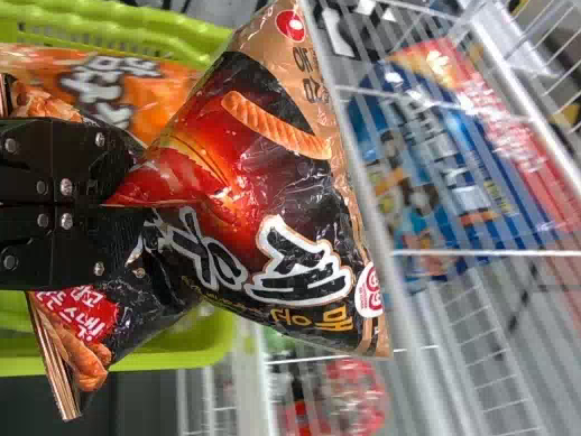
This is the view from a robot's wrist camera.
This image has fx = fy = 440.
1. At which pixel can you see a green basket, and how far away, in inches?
[192, 351], 15 inches
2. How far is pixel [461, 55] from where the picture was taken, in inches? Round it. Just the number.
20
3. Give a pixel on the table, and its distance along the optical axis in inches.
table not visible
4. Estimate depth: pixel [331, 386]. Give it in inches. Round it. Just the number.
23
